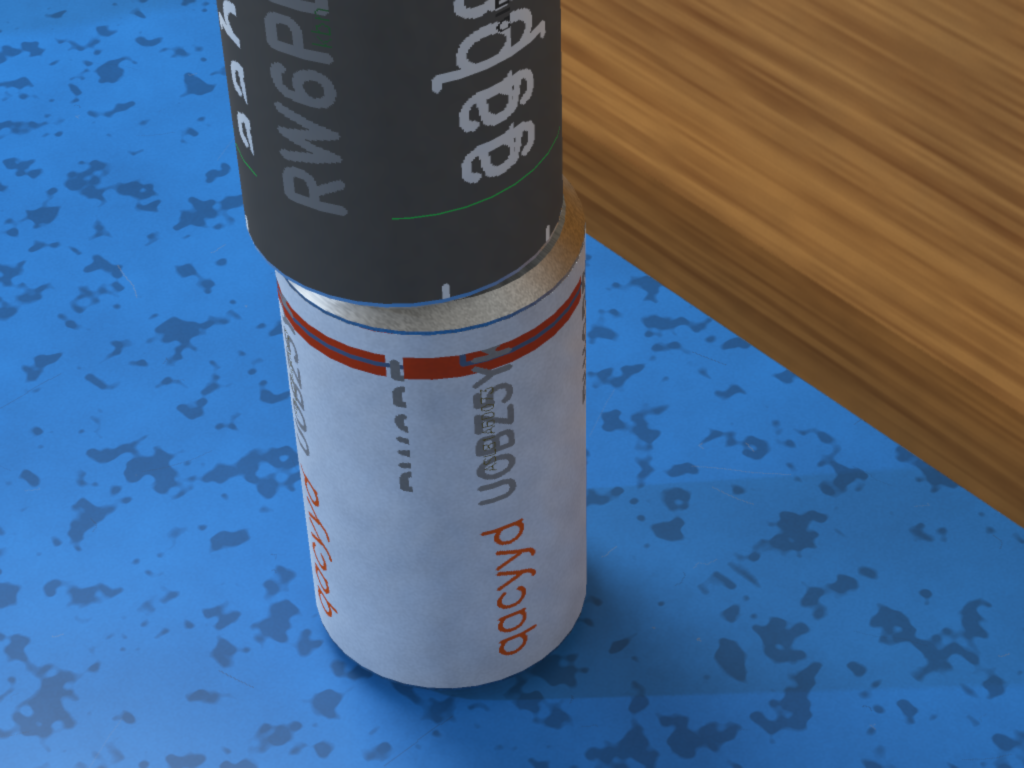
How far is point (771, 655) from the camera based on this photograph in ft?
1.847

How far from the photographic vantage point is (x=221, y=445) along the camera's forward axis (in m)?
0.618

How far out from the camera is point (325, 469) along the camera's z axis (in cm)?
51.6

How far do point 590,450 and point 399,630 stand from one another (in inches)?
3.76

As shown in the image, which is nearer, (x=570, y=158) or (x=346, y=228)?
(x=346, y=228)

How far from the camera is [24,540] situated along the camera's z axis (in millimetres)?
596

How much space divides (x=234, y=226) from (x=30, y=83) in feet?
0.326

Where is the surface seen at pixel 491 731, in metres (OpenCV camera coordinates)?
(-0.005, 0.081, 0.548)

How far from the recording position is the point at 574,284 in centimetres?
49.2

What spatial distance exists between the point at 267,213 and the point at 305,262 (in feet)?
0.040

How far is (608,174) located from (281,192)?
12.21 inches

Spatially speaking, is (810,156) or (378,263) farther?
(810,156)

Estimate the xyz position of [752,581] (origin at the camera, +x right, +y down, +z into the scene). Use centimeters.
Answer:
(5.9, 4.9, 58.0)

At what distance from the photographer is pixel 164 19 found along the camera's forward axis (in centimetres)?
75.8

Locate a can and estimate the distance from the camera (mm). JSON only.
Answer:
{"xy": [447, 469], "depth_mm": 501}

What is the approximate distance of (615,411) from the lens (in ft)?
2.047

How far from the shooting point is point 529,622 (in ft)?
1.788

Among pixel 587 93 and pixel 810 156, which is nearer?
pixel 810 156
